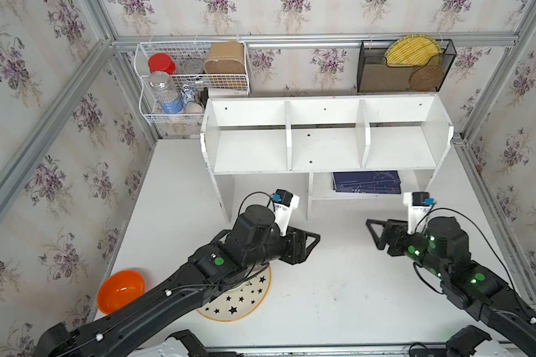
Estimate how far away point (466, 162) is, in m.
1.19
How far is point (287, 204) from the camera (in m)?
0.68
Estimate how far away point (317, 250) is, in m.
0.94
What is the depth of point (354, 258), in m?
0.92
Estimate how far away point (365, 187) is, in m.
0.91
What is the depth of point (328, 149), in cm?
86.1
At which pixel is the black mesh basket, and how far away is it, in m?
(375, 76), 0.974 m
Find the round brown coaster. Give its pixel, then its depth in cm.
(426, 78), 98.9 cm
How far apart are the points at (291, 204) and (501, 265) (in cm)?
42.0
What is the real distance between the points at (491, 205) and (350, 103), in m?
0.64
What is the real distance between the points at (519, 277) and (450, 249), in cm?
50.3
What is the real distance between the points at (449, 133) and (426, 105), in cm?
11.5
